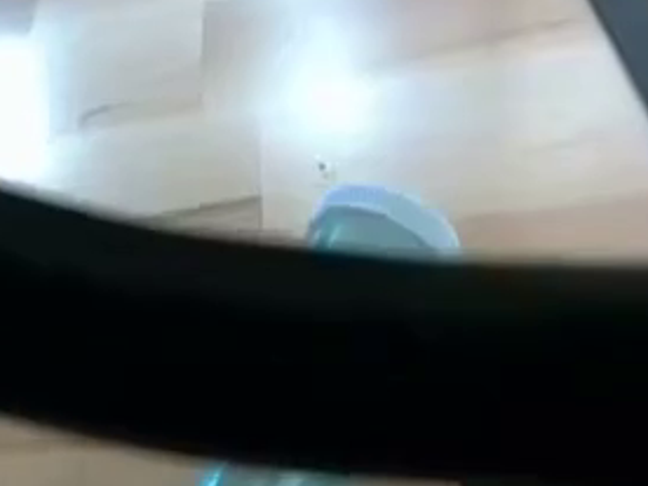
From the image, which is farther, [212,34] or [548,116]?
[212,34]

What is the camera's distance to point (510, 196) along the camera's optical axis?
161 millimetres

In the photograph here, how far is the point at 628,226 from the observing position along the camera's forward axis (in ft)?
0.506

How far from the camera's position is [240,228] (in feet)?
0.545

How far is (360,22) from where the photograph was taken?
0.652 feet

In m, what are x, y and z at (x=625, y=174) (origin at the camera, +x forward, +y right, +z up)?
(0.161, 0.056, 0.013)

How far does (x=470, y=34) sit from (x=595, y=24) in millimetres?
26

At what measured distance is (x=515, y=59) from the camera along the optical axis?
183mm

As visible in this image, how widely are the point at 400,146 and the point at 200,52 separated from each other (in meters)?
0.063

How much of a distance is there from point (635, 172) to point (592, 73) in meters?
0.028

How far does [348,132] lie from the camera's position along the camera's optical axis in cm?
17.8

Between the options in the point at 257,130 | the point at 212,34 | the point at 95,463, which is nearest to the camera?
the point at 95,463

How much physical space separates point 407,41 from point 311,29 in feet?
0.082

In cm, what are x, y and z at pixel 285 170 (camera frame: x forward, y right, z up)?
(17.4, -0.9, 1.6)

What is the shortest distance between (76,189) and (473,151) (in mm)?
91

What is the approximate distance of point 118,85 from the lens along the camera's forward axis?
0.654 ft

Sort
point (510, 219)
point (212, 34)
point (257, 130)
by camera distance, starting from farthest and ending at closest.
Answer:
1. point (212, 34)
2. point (257, 130)
3. point (510, 219)

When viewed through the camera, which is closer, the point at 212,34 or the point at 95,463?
the point at 95,463

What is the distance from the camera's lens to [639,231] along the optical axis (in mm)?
153

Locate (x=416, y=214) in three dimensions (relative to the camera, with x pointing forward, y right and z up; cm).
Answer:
(15.6, 1.7, 0.5)

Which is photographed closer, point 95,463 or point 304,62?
point 95,463

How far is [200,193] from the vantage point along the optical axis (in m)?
0.173

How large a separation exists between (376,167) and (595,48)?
0.054 m
